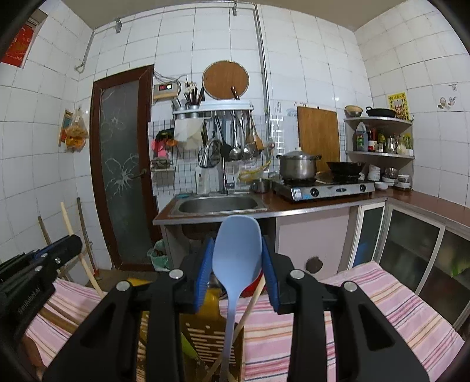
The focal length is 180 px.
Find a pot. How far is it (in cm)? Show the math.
Position in the image: (298, 166)
Edges: (299, 150), (299, 181)
Size in the image = 181 - 150 = 31 px
Actual size ≈ 18.8 cm
Distance = focal length × actual size / size in the image = 180 × 18.8 / 31 = 109.2 cm
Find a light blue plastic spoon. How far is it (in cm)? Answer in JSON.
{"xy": [236, 264], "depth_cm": 10.5}
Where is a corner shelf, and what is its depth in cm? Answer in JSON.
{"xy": [379, 138], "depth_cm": 128.2}
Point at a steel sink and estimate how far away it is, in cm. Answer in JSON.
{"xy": [217, 204], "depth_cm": 105.9}
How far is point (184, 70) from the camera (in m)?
1.187
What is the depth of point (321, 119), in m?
1.384
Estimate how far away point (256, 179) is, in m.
1.373
